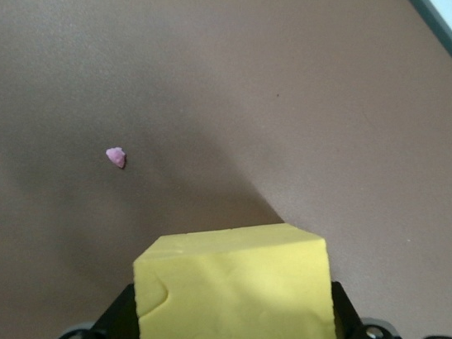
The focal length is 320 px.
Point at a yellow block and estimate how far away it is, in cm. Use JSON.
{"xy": [230, 298], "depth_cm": 10.1}
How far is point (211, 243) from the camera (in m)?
0.123
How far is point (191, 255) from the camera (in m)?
0.103
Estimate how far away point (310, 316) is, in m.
0.104
